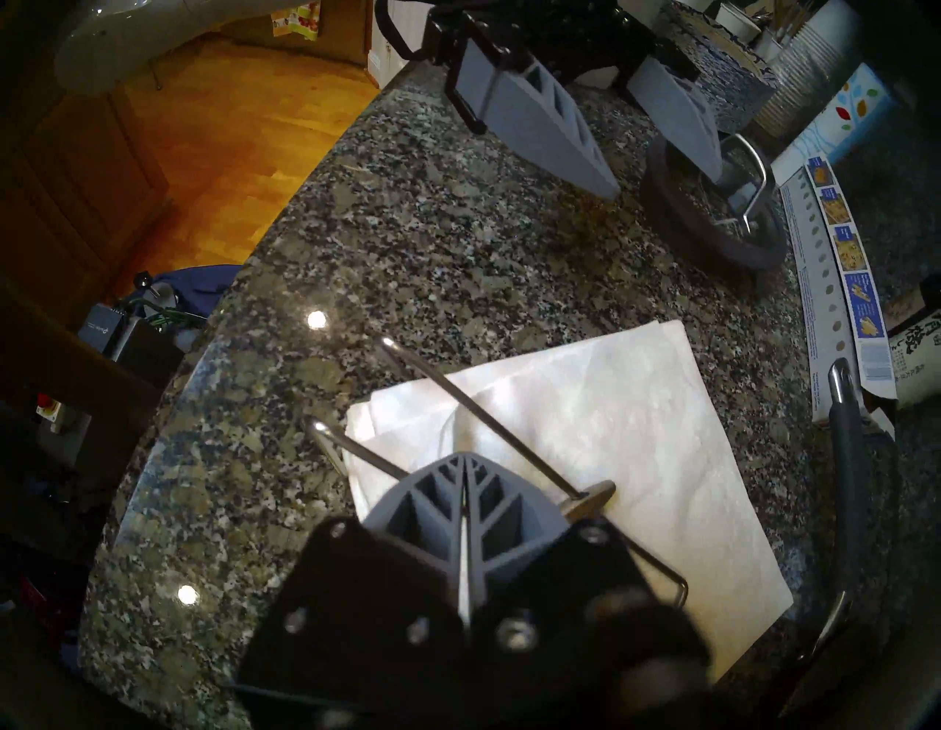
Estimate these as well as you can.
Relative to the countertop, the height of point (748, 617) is 0.05 metres.
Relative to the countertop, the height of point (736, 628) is 0.05 metres.
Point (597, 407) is 0.05 metres above the countertop.
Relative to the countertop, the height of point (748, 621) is 0.05 metres.
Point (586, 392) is 0.05 metres above the countertop.
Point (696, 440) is 0.05 metres above the countertop.
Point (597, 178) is 0.10 metres above the countertop.
